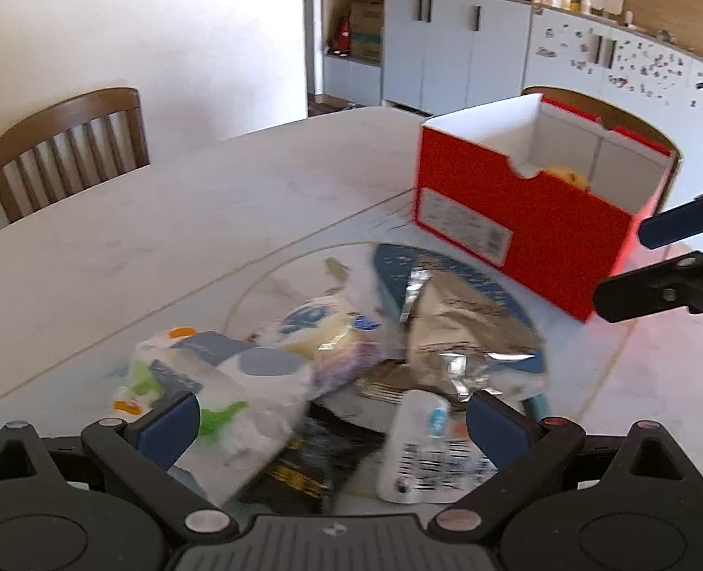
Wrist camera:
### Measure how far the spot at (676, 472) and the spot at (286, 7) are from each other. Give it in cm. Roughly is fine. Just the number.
149

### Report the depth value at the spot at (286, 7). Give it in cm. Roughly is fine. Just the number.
118

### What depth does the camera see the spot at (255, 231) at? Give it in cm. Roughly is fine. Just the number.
41

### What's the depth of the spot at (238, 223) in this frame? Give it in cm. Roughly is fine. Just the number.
42

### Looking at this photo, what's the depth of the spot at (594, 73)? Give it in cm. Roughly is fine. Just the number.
165

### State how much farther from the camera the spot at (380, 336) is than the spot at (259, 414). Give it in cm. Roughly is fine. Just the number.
6

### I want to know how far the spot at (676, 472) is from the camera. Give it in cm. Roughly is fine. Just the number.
6

